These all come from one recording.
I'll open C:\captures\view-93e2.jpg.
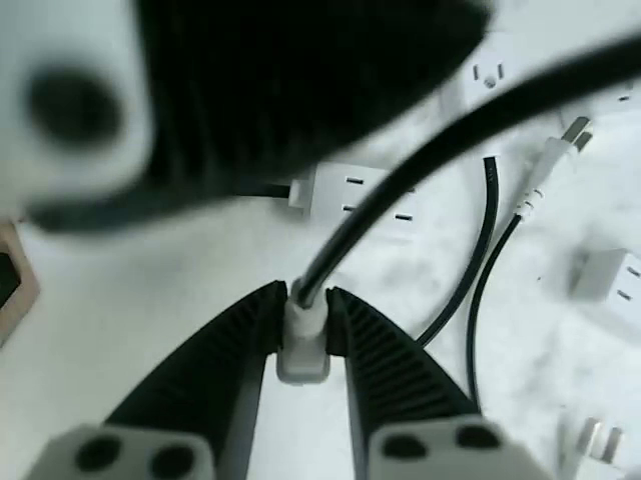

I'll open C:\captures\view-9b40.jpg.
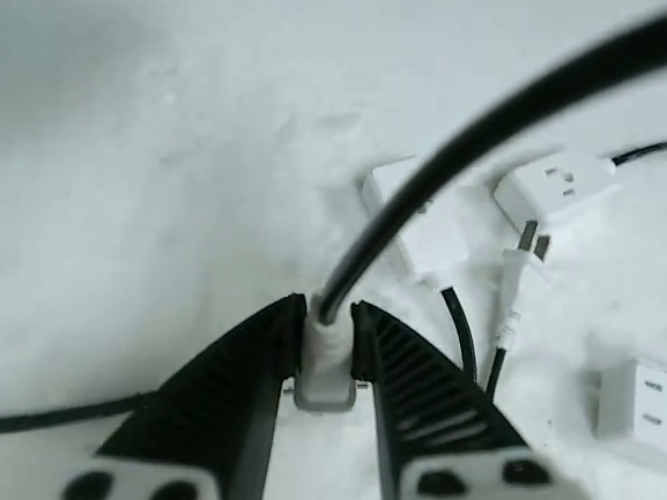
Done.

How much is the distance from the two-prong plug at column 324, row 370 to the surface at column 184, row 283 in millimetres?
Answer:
100
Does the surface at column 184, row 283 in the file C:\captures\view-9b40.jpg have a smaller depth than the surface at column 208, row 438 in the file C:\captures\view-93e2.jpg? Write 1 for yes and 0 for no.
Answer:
0
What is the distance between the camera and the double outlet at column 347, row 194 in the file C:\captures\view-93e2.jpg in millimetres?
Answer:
198
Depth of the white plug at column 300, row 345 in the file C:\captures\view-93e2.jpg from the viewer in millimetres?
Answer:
125
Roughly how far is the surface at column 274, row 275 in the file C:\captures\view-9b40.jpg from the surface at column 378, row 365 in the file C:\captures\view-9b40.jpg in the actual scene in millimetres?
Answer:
109
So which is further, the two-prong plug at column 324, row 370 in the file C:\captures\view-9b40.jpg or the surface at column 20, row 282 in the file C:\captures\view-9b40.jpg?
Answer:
surface at column 20, row 282 in the file C:\captures\view-9b40.jpg
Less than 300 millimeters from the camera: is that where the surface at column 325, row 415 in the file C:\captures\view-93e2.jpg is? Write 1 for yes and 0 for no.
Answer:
1
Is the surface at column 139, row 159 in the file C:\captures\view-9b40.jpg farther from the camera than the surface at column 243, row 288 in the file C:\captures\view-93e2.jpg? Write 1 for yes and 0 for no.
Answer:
1
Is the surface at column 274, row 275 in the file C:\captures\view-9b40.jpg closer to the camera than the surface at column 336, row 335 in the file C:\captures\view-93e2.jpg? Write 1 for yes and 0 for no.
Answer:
0
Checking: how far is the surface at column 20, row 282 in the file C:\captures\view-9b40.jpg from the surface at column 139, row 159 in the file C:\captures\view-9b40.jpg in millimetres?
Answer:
68
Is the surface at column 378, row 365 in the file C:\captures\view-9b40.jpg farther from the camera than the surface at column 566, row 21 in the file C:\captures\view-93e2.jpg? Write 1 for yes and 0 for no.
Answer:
0
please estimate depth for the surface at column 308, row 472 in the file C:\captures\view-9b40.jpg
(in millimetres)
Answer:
180
